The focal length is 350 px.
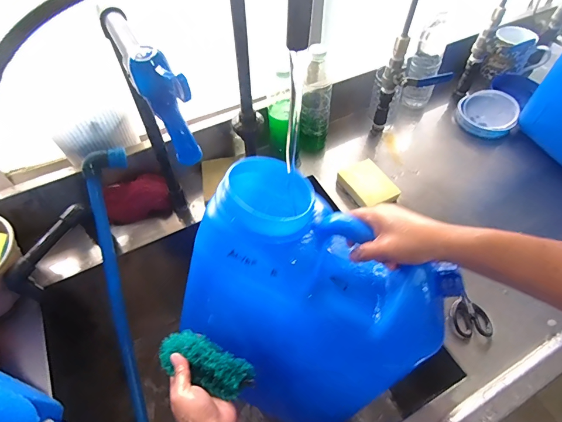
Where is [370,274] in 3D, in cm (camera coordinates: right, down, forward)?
(11.6, 8.1, 45.3)

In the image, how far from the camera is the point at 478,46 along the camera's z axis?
29.00 inches

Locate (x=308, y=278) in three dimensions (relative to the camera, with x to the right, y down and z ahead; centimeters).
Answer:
(3.3, 7.9, 41.4)

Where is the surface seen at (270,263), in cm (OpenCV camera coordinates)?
(-1.2, 6.0, 40.1)

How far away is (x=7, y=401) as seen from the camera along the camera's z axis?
32.7 centimetres

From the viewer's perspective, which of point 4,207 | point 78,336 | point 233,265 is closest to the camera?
point 233,265

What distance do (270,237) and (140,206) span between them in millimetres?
324

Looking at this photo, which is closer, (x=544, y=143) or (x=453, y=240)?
(x=453, y=240)

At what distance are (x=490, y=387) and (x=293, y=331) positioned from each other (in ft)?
0.930

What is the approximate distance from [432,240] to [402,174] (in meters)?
0.372

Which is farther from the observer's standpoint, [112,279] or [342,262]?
[112,279]

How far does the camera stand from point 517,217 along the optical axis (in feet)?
2.078

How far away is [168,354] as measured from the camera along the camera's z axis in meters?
0.451

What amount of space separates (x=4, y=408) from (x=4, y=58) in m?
0.471

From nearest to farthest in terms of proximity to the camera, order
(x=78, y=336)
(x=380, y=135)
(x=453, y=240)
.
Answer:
1. (x=453, y=240)
2. (x=78, y=336)
3. (x=380, y=135)

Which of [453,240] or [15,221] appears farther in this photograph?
[15,221]

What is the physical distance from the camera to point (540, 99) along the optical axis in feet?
2.238

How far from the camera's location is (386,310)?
409 mm

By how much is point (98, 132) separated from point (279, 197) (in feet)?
1.076

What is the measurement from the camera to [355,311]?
413mm

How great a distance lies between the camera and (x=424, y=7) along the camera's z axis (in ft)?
3.767

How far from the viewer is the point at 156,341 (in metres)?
0.924

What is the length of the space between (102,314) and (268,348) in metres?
0.426
